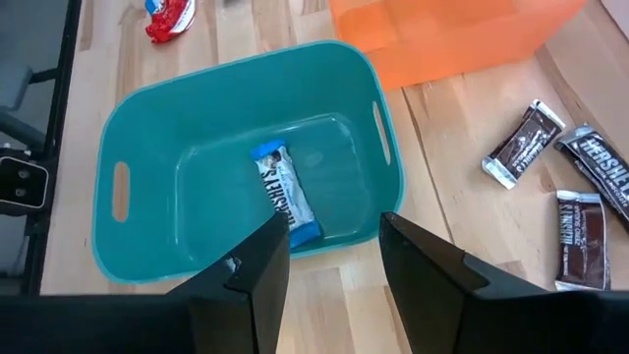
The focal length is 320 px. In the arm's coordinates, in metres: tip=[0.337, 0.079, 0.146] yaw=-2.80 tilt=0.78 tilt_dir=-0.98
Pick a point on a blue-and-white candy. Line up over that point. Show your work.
Blue-and-white candy: at (287, 198)
Going straight down, the gripper lands at: (373, 270)
Error right in the image ~ -0.062 m
Error up in the image ~ 0.055 m
Image right, in the arm's axes = (cos(yaw), sin(yaw)) = (cos(-2.80), sin(-2.80)) = (-0.942, -0.335)
Image up, in the arm's axes = (-sin(yaw), cos(yaw)) = (0.335, -0.942)
Move = error right * image right + error up * image up = -0.062 * (-0.942, -0.335) + 0.055 * (0.335, -0.942) = (0.077, -0.031) m
Goal = tip + move = (0.337, 0.079) + (0.077, -0.031) = (0.414, 0.048) m
Length of the move = sqrt(0.077**2 + (-0.031)**2) = 0.083 m
Lined up already (within 0.02 m)? 0.083 >= 0.02, so no
